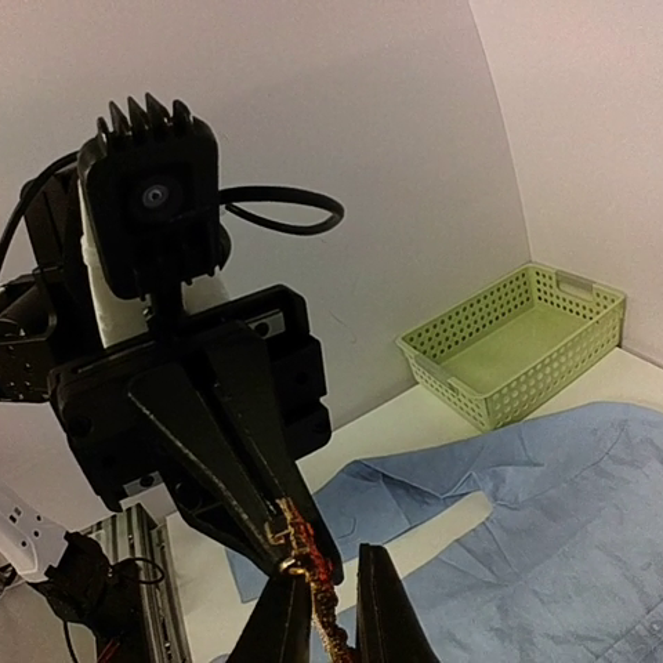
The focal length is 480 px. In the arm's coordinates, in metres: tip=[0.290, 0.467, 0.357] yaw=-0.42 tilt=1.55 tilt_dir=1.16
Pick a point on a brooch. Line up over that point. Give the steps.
Brooch: at (328, 601)
Going straight down, the gripper lands at: (332, 584)
Offset right in the image ≈ -0.002 m
Offset up in the image ≈ -0.002 m
Image right, in the arm's axes = (cos(yaw), sin(yaw)) = (cos(-0.42), sin(-0.42)) = (0.913, -0.408)
Image up, in the arm's axes = (-sin(yaw), cos(yaw)) = (0.408, 0.913)
Move = offset right * image right + offset up * image up = -0.002 * (0.913, -0.408) + (-0.002) * (0.408, 0.913) = (-0.003, -0.001) m
Goal = tip + move = (0.290, 0.467) + (-0.003, -0.001) = (0.287, 0.466) m
Distance to move = sqrt((-0.003)^2 + (-0.001)^2) = 0.003 m
Lined up already (within 0.02 m)? 0.003 < 0.02, so yes
